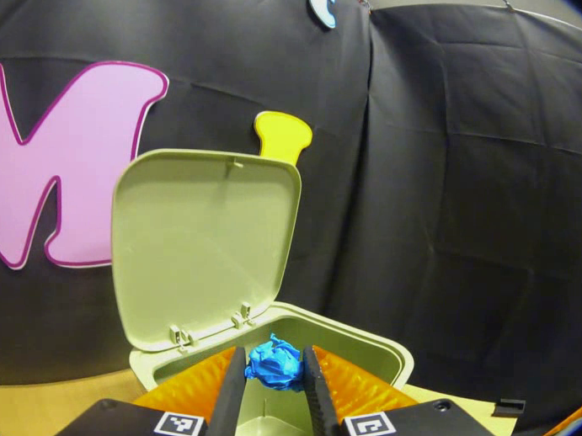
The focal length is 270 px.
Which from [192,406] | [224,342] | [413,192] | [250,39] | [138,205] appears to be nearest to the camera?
[192,406]

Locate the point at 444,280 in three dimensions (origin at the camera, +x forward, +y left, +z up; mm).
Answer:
(612, -406, -180)

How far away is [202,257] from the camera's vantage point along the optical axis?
0.216m

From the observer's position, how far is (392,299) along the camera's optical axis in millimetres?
680

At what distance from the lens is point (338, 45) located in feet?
1.827

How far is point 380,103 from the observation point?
72.4 centimetres

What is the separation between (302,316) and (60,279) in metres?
0.302

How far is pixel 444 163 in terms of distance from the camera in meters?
0.626

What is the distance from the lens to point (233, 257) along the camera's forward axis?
245 millimetres

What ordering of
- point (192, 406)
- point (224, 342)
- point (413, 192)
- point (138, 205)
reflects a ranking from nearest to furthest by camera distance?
point (192, 406) < point (138, 205) < point (224, 342) < point (413, 192)

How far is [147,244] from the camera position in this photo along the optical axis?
6.88 inches

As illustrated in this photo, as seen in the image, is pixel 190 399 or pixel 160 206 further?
pixel 160 206

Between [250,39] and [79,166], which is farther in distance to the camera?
[250,39]

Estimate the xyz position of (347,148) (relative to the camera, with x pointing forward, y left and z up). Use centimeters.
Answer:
(66.3, -14.6, 20.3)

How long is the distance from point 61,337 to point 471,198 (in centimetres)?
90.2

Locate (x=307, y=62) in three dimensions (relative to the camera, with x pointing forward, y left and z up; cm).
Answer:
(48.3, -4.0, 37.2)

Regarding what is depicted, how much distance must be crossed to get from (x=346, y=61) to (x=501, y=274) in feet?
2.459

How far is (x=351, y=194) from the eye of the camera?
72.7 centimetres

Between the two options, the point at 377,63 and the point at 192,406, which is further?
the point at 377,63

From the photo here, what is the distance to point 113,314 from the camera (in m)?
0.304

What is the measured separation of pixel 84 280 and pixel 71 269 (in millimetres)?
26

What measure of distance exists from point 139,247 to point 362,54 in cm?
83.4

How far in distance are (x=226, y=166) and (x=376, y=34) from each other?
0.930 meters
